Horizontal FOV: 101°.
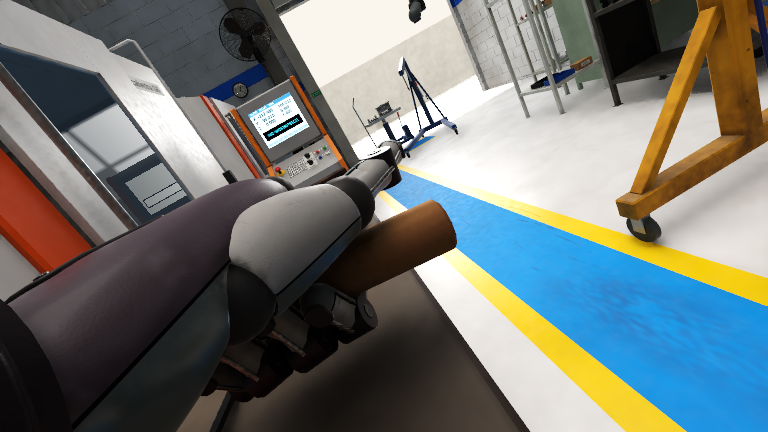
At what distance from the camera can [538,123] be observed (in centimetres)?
337.4

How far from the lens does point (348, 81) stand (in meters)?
15.23

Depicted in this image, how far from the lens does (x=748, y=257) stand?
1.00m

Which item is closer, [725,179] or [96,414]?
[96,414]

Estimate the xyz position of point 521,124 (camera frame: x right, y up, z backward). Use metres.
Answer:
(1.581, 1.052, -3.669)

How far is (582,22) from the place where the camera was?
3.25 metres

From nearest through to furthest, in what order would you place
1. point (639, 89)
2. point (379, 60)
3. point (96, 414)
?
point (96, 414), point (639, 89), point (379, 60)

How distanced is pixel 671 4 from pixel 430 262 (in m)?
3.78

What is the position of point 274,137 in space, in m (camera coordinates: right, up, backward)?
(-0.718, 0.515, -2.092)

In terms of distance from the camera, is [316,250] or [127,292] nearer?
[127,292]

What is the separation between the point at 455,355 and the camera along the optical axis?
132 millimetres

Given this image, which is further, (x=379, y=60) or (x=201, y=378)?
(x=379, y=60)

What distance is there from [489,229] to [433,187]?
1.34m

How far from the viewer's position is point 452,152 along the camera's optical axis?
4132 mm

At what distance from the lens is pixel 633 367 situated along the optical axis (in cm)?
89.1

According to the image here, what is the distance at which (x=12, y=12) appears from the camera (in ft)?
3.12

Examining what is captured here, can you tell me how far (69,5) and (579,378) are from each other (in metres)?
6.31

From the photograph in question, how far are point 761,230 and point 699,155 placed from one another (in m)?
0.33

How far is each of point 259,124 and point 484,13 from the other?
6.60 m

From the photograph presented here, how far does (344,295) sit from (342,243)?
0.091ft

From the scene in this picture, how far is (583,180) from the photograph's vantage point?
74.99 inches

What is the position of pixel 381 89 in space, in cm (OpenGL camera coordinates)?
(-12.2, 618.2, -1559.6)

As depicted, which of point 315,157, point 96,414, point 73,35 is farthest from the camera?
point 315,157
